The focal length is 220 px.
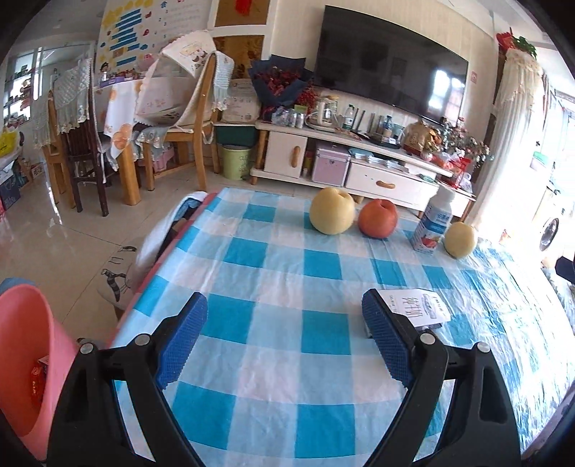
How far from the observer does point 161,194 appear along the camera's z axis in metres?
1.308

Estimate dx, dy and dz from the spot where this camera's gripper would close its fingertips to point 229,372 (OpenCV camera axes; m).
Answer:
(-0.051, 0.096, 0.045)

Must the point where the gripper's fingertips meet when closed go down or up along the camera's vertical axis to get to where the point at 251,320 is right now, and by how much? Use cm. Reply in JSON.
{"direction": "down", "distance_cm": 6.1}

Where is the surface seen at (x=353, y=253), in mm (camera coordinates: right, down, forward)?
(114, 30, 350)

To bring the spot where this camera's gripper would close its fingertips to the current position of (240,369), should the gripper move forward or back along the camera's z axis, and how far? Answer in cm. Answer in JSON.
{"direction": "forward", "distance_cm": 5.0}

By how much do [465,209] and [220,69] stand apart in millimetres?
2091

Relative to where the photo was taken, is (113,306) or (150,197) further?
(150,197)

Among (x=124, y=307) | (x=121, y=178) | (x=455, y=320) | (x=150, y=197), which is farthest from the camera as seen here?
(x=150, y=197)

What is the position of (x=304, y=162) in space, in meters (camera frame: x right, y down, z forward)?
(0.138, -0.498, 1.456)

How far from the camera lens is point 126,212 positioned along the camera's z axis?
1.105 meters

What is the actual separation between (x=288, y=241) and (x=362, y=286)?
0.441 ft

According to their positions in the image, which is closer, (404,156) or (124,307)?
(124,307)

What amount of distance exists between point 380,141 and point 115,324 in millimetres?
1721

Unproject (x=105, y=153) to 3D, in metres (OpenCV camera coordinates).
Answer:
(-1.051, -0.475, 0.912)

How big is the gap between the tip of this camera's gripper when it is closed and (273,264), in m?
0.175

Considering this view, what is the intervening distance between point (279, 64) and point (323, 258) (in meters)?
1.508

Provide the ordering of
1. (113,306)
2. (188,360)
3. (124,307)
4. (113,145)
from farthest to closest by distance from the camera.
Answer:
(113,145), (113,306), (124,307), (188,360)

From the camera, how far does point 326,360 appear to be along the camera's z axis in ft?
0.654

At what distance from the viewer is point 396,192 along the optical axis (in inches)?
55.49

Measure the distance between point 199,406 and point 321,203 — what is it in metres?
0.325

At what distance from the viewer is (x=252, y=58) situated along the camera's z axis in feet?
4.073

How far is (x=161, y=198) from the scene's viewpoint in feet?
4.159

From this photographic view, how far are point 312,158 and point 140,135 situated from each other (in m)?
1.156

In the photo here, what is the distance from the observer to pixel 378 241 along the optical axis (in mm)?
388

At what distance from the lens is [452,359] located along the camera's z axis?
54 millimetres

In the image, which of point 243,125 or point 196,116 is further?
point 243,125

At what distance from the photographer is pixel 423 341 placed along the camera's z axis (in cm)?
6.4
